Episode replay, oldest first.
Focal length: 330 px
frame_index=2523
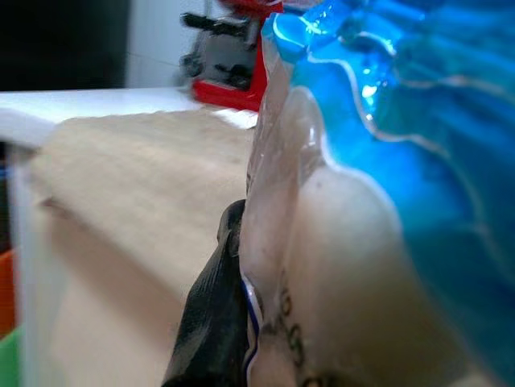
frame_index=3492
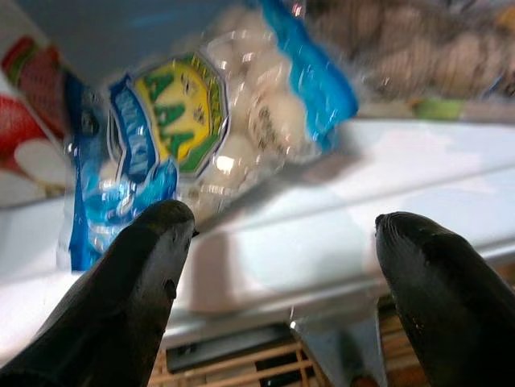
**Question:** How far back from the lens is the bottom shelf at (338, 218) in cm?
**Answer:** 13.3 cm

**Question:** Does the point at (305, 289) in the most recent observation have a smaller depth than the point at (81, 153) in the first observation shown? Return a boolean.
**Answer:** True

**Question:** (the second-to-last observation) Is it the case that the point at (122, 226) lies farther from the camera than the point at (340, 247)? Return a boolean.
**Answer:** True

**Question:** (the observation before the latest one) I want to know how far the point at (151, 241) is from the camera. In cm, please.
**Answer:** 26.1 cm

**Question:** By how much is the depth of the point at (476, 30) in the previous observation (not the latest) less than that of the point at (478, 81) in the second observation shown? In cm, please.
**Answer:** 8.1 cm

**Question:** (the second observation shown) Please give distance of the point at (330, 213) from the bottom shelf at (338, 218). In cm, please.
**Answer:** 0.4 cm

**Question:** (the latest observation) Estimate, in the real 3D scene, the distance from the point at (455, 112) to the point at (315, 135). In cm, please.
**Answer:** 8.4 cm

